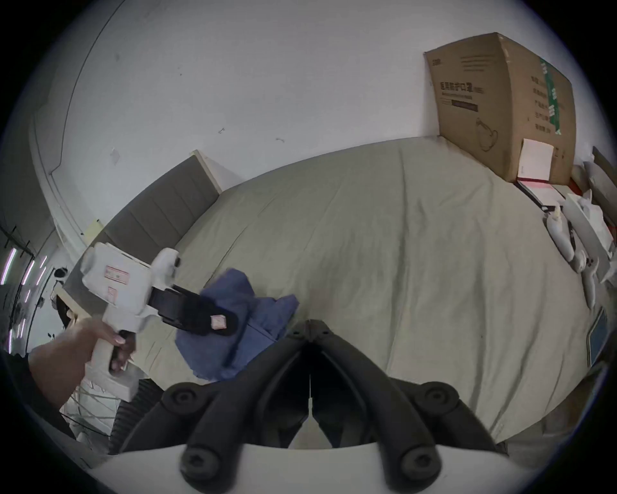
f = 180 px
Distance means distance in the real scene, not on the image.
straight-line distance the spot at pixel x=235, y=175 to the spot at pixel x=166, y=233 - 61.6 centimetres
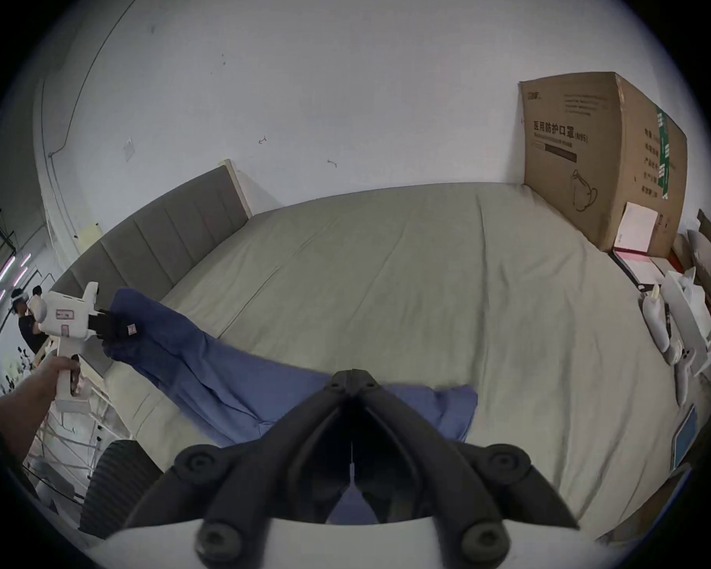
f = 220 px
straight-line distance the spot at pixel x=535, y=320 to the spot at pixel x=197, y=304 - 79.3 centimetres
